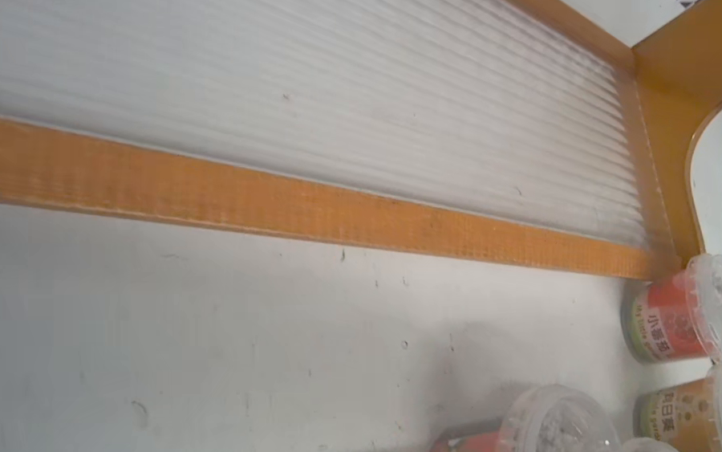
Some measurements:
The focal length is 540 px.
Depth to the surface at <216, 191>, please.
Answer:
Roughly 207 mm from the viewpoint.
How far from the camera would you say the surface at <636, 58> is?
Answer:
That's 450 mm.
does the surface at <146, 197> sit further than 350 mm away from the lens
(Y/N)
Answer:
N.
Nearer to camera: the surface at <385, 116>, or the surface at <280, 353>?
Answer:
The surface at <280, 353>.
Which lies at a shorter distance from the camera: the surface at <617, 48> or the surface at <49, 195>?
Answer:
It looks like the surface at <49, 195> is nearer.
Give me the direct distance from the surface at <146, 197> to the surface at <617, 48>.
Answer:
399 mm or so.
